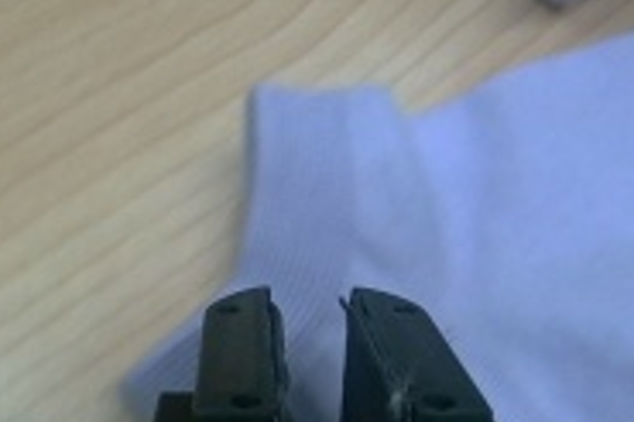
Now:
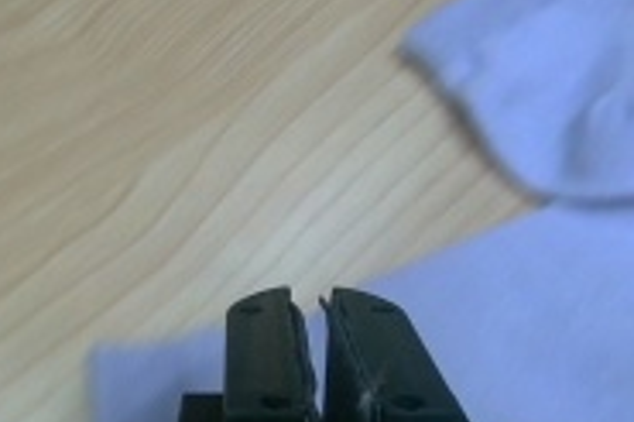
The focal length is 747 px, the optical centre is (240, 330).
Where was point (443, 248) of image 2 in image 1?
[590, 51]
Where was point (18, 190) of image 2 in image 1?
out of view
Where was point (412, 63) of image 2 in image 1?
out of view
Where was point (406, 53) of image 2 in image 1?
out of view
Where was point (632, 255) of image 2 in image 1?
out of view
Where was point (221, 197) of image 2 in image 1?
out of view
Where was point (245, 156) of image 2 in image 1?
out of view
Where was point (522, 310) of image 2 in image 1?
out of view
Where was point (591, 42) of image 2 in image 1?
out of view
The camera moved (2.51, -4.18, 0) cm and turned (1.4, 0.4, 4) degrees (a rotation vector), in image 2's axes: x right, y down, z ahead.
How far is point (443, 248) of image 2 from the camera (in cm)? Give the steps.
Same point in image 1: (590, 51)
Lens distortion: small
Without the rotation = (590, 51) rotated by (-1.4, -0.4, -4) degrees = (561, 49)
Shift in y = 49 - 248 = -199 px
Pixels from centre = 49 - 330 = -281 px
Depth = (focal length * move down - pixels from centre * move ahead) / shift = (747 * (-4.18) - (-281) * 0) / (-199) = (-3122.46 - 0) / (-199) = -3122.46 / (-199) = 15.7 cm
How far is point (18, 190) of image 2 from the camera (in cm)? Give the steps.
Same point in image 1: out of view, so can't triangulate
Estimated depth ≈ 17.1 cm
